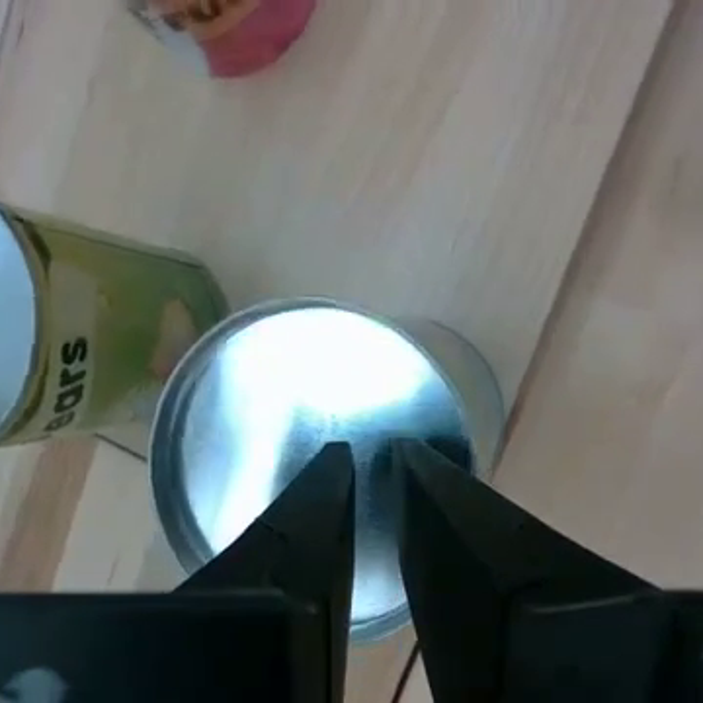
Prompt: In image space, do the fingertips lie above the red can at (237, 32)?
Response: no

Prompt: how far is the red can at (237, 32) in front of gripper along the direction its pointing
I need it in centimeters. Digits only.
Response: 14

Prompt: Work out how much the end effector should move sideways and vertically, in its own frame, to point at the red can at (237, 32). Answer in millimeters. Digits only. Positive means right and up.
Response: (-35, 86)

